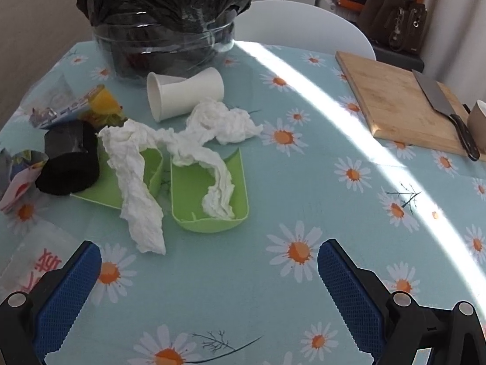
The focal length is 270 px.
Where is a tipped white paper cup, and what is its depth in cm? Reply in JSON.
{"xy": [185, 93], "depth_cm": 31.5}
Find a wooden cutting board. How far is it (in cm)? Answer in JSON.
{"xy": [404, 100], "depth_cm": 39.0}
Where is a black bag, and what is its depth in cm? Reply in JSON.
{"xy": [163, 8], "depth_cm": 27.9}
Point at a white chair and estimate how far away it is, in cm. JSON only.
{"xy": [294, 26], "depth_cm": 55.6}
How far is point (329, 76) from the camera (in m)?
0.45
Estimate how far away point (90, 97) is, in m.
0.27
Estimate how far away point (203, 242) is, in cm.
24.9
